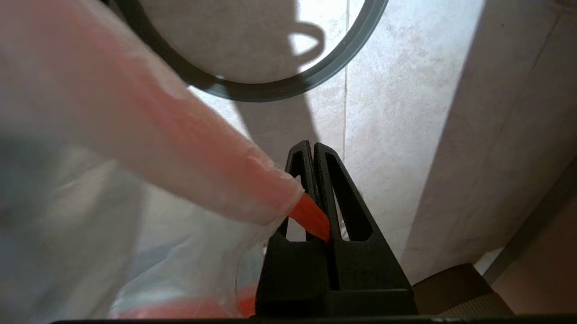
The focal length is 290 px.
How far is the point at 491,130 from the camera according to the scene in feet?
1.655

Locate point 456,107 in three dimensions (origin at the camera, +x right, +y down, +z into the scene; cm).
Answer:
(26.0, -8.2, 44.3)

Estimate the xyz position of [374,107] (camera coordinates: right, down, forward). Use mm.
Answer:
(119, -73, 400)

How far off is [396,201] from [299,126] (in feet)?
0.986

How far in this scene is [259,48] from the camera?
302mm

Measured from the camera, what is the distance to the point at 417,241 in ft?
2.333

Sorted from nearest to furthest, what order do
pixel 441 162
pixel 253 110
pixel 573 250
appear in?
pixel 253 110 → pixel 441 162 → pixel 573 250

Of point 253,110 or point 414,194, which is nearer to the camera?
point 253,110

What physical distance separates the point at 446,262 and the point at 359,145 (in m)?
0.639

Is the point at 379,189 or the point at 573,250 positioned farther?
the point at 573,250

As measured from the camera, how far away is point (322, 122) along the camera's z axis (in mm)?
391

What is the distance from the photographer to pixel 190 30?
0.274m

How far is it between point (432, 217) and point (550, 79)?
0.338m

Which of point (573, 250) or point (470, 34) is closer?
point (470, 34)

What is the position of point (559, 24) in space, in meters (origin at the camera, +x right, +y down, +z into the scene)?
(0.369, -0.185, 0.390)

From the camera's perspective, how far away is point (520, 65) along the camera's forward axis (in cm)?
42.2

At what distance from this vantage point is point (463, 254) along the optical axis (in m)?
0.839

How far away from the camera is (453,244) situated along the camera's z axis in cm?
78.4

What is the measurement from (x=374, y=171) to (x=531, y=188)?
48.2 centimetres

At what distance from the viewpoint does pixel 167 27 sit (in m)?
0.269

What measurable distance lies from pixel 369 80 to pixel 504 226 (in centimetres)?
71.5

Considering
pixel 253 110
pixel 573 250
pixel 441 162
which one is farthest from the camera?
pixel 573 250

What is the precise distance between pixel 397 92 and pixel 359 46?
9.6 cm
